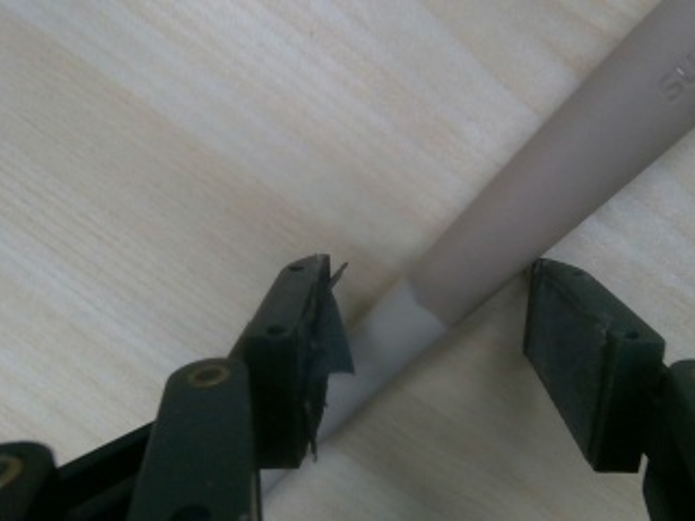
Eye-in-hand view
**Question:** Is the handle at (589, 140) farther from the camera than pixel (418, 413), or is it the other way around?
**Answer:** pixel (418, 413)

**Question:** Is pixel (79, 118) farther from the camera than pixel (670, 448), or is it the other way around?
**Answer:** pixel (79, 118)

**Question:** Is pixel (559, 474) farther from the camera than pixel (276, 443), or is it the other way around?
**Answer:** pixel (559, 474)

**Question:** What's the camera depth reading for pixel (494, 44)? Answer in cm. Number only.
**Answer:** 11.0

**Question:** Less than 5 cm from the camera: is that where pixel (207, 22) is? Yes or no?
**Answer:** no

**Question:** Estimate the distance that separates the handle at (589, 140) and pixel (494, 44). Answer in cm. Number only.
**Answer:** 3.4

